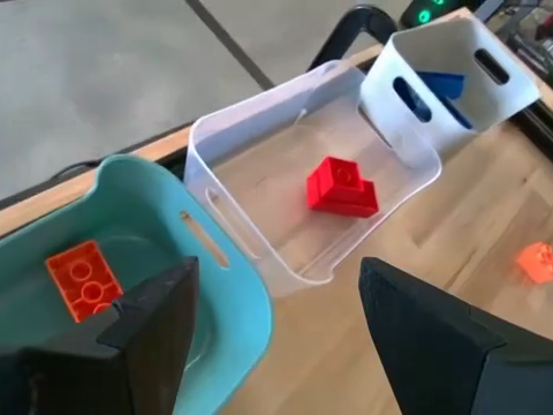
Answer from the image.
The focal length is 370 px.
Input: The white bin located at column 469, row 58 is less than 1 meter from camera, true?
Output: Yes.
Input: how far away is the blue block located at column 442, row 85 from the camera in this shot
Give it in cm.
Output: 47.3 centimeters.
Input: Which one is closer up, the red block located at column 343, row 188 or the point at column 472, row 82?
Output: The red block located at column 343, row 188.
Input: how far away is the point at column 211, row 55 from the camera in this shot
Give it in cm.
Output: 163.8 centimeters.
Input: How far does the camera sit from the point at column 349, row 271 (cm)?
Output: 34.1 centimeters.
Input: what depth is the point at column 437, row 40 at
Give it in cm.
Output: 48.3 centimeters.
